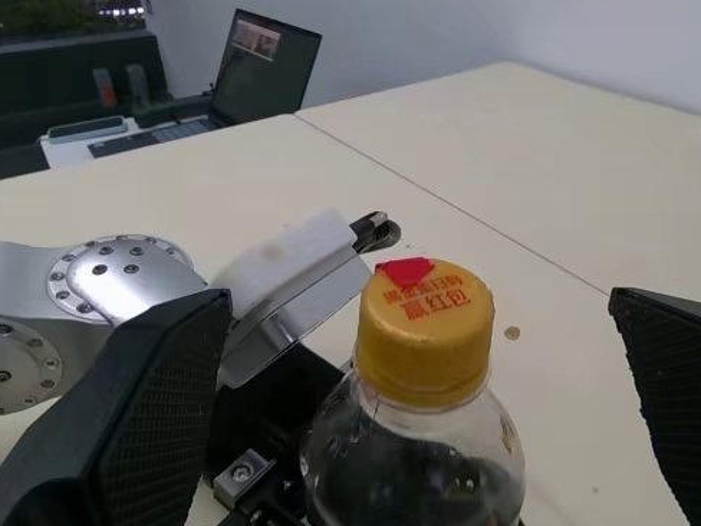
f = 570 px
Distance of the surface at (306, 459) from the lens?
16.0 cm
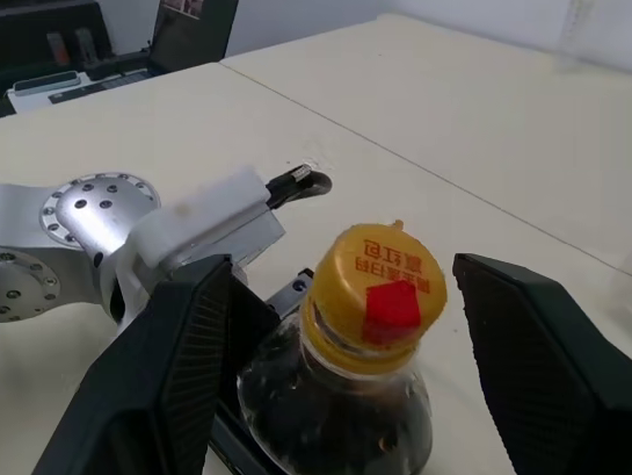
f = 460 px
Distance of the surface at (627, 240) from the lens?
34.4 cm
